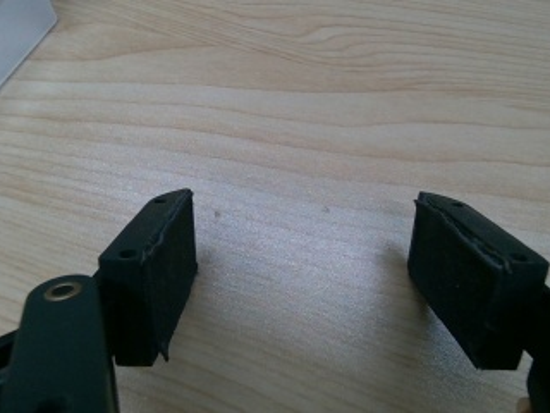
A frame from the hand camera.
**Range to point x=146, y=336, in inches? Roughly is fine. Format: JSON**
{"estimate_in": 3}

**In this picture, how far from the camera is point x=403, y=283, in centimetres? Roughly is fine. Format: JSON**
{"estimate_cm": 11}

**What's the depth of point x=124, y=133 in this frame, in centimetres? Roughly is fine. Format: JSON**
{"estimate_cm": 13}

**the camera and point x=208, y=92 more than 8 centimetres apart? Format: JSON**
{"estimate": true}

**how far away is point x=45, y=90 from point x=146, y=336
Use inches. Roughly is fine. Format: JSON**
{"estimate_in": 5}

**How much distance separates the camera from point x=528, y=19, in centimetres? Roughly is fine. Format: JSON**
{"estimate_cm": 16}

